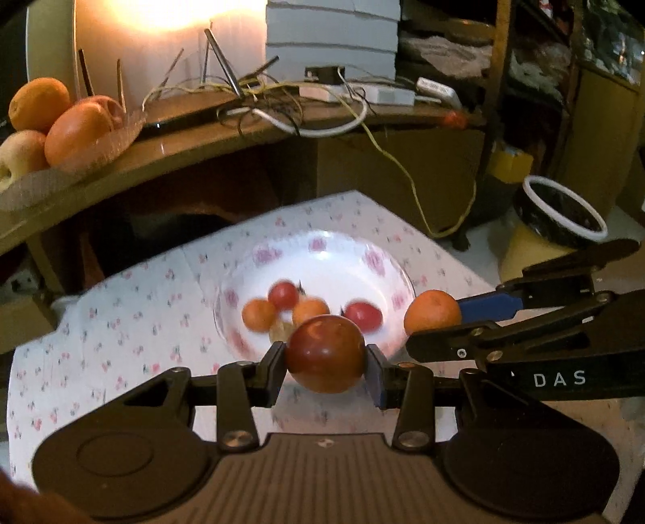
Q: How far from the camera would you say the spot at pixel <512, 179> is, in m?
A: 0.901 m
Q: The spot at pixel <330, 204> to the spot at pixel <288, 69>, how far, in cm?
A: 42.5 cm
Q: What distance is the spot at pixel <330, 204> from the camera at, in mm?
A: 434 mm
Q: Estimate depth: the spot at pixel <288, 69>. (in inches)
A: 23.0 in
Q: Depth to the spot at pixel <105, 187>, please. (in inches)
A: 9.6 in
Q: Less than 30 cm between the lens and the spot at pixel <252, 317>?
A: Yes
